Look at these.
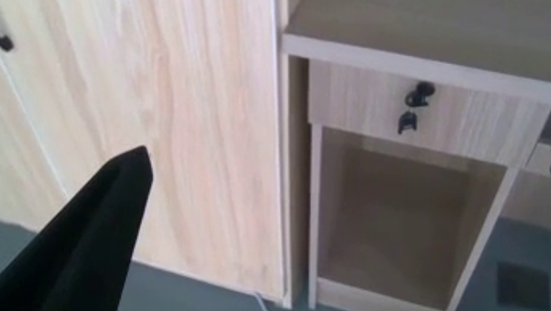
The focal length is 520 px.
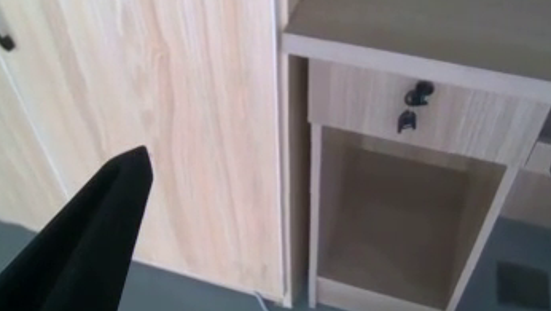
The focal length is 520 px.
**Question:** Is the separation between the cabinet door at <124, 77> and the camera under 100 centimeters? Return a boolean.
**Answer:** True

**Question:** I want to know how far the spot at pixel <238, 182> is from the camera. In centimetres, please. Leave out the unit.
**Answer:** 74.4

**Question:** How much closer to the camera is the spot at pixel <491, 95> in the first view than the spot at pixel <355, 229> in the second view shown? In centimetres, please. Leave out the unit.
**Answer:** 43.7

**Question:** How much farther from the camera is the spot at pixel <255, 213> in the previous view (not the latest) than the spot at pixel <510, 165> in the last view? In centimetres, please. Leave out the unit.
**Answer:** 18.4

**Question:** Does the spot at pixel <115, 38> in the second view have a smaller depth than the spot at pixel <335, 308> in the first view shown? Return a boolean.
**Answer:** True

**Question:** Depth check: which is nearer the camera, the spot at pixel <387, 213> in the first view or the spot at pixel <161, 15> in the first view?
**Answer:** spot at pixel <161, 15> in the first view

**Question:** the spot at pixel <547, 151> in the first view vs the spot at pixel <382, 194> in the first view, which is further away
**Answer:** spot at pixel <382, 194> in the first view

